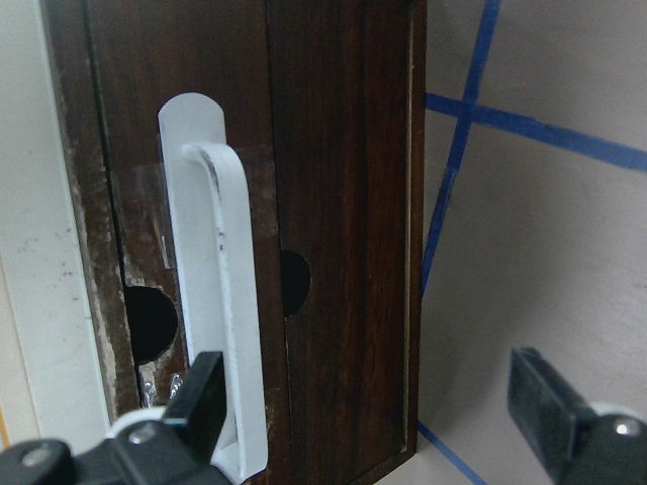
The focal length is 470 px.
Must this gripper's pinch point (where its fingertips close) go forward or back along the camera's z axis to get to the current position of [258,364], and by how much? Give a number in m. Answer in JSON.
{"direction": "forward", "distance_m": 0.052}

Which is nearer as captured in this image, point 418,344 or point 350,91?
point 350,91

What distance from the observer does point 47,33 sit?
17.0 centimetres

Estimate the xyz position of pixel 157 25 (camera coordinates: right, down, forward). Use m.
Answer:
(-0.071, -0.087, 0.191)

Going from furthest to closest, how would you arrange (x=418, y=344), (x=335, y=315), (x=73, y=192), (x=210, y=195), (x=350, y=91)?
1. (x=418, y=344)
2. (x=335, y=315)
3. (x=350, y=91)
4. (x=210, y=195)
5. (x=73, y=192)

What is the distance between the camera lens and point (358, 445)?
12.69 inches

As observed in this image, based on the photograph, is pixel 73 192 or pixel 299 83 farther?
pixel 299 83

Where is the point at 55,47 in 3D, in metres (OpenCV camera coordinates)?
(-0.101, -0.070, 0.171)

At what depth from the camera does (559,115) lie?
0.235m

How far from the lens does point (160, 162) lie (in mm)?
201

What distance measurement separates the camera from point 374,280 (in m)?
0.298

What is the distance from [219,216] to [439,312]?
0.188 metres

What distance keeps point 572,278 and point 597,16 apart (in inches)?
4.95

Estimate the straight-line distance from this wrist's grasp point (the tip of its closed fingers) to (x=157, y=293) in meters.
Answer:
0.107

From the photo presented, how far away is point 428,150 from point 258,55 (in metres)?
0.128

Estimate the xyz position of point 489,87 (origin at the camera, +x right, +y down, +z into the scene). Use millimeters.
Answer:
(87, -85, 261)

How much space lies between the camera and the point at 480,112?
10.55 inches

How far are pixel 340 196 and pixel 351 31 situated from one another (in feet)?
0.289

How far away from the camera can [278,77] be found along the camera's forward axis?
0.230 m

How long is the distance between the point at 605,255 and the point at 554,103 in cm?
7.9

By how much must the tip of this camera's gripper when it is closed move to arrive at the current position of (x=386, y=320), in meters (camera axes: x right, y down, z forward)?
(0.025, 0.014, 0.154)

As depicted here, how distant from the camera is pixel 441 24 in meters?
0.276

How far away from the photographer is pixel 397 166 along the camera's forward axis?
291mm

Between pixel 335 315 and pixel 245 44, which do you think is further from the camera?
pixel 335 315

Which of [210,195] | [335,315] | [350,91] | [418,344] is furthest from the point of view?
[418,344]

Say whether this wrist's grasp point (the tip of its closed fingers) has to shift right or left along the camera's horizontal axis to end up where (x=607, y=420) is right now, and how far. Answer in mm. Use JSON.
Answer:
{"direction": "right", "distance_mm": 48}

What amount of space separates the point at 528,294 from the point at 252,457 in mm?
171
